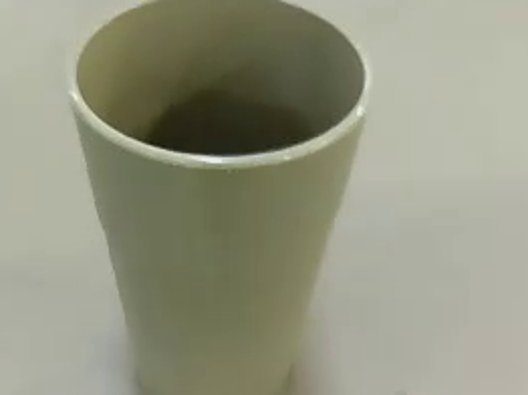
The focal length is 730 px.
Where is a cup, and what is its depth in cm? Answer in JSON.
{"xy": [222, 192], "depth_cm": 18.5}
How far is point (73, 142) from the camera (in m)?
0.421
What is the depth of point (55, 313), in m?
0.336
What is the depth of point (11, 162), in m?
0.411
